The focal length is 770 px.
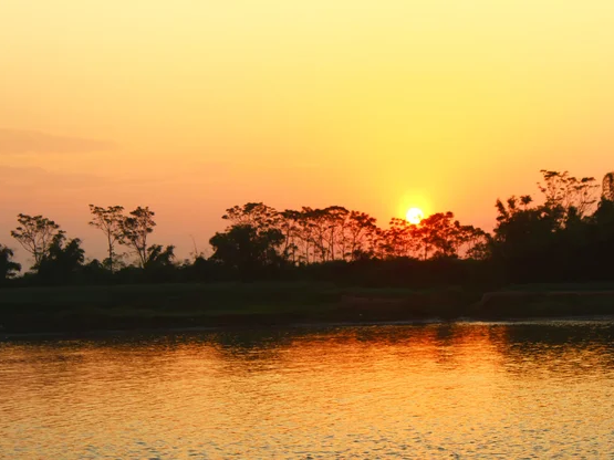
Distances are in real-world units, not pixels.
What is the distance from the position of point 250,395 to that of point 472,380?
13.4 meters

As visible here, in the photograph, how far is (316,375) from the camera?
50.2 meters

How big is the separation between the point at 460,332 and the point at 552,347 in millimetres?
18082

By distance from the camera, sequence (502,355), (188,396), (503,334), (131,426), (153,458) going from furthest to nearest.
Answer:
(503,334) → (502,355) → (188,396) → (131,426) → (153,458)

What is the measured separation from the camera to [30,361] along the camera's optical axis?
6493 cm

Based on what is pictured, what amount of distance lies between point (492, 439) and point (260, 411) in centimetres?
1257

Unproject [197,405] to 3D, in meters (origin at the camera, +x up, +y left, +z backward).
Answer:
(-9.43, 5.88, -41.44)

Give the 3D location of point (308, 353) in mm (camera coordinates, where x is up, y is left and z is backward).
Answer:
(-10100, -91, -63062)

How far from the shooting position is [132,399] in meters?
43.5

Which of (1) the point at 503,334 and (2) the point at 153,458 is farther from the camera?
(1) the point at 503,334

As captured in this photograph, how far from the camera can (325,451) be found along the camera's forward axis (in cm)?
2970

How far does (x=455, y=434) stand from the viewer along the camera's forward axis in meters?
31.8

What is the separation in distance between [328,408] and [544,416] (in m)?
10.5

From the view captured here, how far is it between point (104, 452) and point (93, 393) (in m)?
16.1

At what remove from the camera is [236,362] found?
5915 cm

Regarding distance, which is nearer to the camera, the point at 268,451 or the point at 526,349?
the point at 268,451

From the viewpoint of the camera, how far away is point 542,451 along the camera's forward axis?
92.6 ft

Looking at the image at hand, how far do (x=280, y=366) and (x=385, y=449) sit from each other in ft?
85.0

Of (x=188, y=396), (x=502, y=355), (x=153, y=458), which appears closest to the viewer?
(x=153, y=458)

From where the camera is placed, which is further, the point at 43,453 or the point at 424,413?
the point at 424,413

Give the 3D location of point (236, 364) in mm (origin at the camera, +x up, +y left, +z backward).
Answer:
(-10084, 5308, -57808)

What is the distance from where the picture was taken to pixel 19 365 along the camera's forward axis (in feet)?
202

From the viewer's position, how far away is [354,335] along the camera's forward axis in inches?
3104
